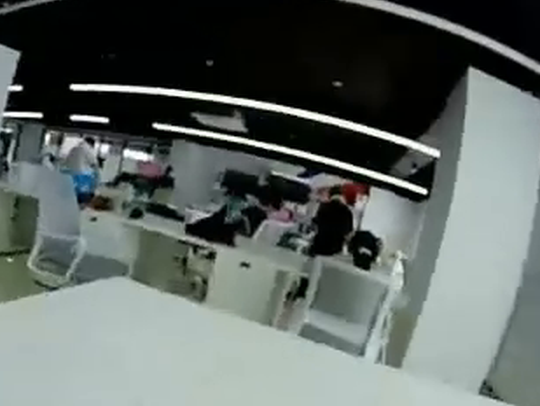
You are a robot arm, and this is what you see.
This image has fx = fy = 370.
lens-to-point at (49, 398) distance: 35 cm
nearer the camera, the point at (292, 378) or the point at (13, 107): The point at (292, 378)
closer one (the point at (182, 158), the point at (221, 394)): The point at (221, 394)
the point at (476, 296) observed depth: 232 cm
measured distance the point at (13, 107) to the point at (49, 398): 579 cm
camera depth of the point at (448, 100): 308 cm
